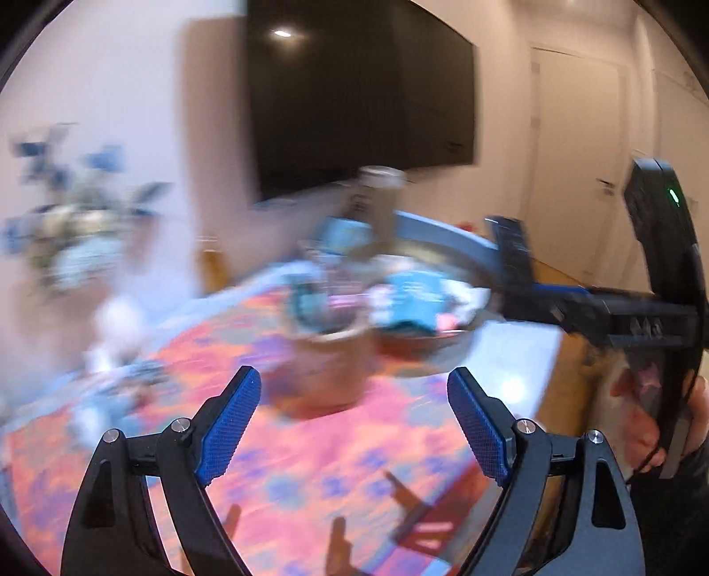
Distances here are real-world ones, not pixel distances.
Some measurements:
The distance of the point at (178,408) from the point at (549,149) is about 271.3 cm.
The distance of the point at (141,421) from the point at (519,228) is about 69.7 cm.
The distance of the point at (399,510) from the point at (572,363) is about 158.1 cm.
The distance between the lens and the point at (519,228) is 43.7 cm.
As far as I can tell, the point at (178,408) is 28.4 cm from the camera.
